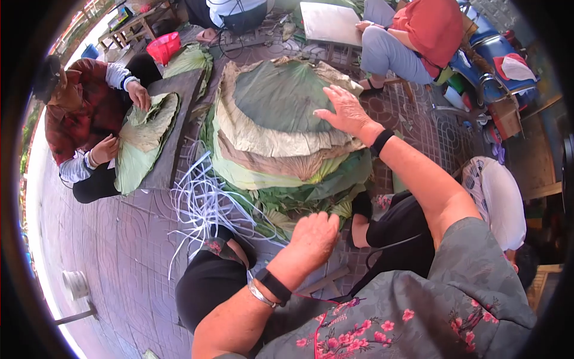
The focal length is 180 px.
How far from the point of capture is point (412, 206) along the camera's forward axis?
0.362 meters

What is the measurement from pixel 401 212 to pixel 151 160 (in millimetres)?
717

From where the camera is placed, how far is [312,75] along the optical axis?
452 mm

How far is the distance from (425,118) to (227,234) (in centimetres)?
131.9

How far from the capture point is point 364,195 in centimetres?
79.0

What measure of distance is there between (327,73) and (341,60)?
66.0cm

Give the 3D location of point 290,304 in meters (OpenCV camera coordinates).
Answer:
(-0.014, 0.287, 0.360)

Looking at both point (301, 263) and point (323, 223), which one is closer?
point (301, 263)

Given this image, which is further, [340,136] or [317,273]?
[317,273]

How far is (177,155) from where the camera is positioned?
1.457 ft

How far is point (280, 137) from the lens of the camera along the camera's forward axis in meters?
0.413

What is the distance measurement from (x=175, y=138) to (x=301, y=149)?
1.223ft

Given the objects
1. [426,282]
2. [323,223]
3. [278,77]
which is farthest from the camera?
[278,77]

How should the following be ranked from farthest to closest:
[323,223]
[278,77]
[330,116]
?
[278,77]
[330,116]
[323,223]

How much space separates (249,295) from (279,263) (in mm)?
69

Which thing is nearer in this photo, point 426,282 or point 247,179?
point 426,282

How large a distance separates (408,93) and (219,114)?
44.28 inches

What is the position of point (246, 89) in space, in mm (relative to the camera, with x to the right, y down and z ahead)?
(-131, -236, 421)

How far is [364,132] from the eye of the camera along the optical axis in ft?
1.101

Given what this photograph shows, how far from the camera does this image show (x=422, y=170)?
0.867 feet

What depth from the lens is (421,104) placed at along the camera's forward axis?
96.7 centimetres

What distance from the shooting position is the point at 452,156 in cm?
91.7

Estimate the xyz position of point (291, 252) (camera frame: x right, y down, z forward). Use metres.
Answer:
(-0.007, 0.112, 0.274)
